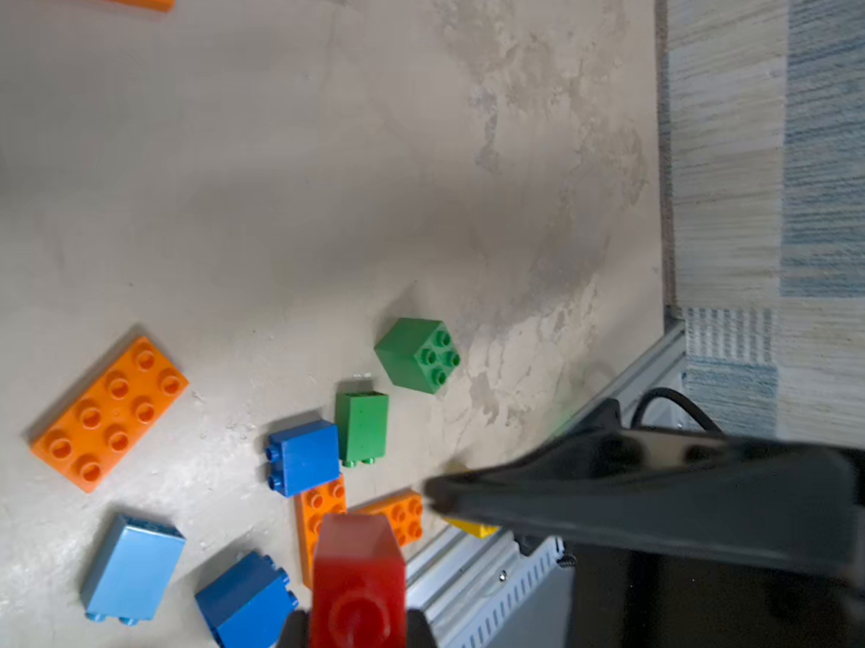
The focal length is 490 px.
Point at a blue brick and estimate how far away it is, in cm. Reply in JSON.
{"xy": [140, 549], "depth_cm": 22.5}
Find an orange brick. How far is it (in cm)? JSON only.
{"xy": [115, 412], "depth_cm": 22.0}
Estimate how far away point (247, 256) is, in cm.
26.0
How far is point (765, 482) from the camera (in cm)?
9.6
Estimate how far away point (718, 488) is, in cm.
9.5
